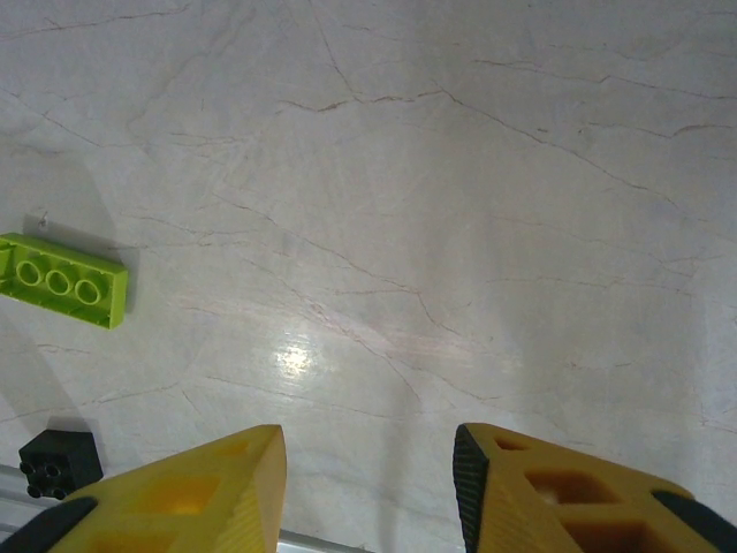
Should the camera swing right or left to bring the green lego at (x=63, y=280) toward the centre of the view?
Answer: Left.
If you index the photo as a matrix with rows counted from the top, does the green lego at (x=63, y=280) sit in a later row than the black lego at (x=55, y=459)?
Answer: No.
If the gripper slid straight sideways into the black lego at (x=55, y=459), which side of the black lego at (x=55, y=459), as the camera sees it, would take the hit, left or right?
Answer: Right.
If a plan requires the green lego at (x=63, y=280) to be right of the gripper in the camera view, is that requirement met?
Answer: No.
